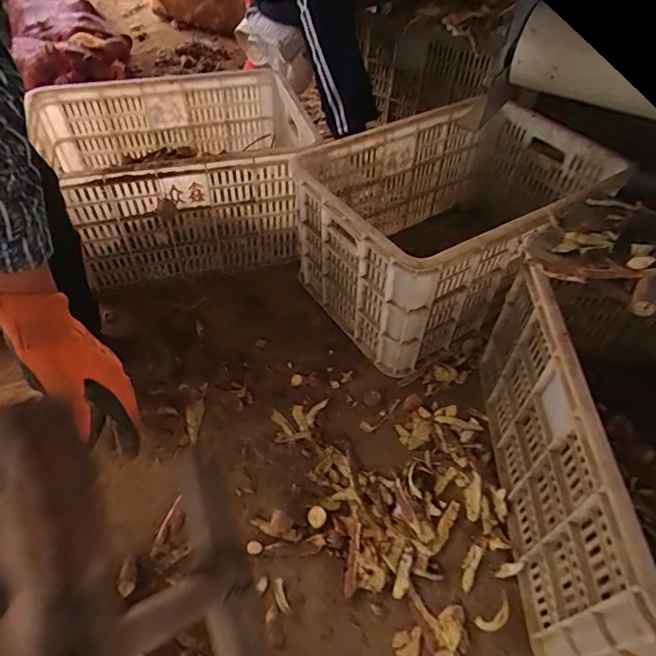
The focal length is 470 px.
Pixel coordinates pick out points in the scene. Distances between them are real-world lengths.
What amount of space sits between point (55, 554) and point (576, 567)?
55.2 centimetres

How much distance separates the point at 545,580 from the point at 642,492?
24.3 centimetres

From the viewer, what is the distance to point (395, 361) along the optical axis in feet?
2.74

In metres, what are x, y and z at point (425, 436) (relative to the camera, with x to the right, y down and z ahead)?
(0.162, 0.180, 0.774)

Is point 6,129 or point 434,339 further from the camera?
point 434,339

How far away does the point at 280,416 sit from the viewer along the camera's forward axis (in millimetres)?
799

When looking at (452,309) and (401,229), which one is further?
(401,229)

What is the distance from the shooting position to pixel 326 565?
25.17 inches

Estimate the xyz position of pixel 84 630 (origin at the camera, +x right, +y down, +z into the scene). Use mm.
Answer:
(-71, 88, 135)

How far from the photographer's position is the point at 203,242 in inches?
37.83

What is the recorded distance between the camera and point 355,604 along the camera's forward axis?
0.61m

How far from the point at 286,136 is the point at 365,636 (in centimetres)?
100.4

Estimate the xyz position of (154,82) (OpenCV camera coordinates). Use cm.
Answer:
(-37.8, -53.6, 101.6)

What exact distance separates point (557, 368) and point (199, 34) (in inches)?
88.55

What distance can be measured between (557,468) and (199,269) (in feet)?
2.52

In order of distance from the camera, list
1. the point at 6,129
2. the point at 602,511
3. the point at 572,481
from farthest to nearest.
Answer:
the point at 572,481, the point at 602,511, the point at 6,129

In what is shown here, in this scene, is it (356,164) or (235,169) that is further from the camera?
(356,164)

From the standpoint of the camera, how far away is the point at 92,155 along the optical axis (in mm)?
1098

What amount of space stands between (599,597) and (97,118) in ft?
4.05

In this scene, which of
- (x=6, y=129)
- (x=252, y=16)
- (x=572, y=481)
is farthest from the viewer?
(x=252, y=16)

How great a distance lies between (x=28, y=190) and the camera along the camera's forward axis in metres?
0.33

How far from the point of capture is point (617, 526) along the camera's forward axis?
43.4cm

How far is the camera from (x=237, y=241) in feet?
3.25
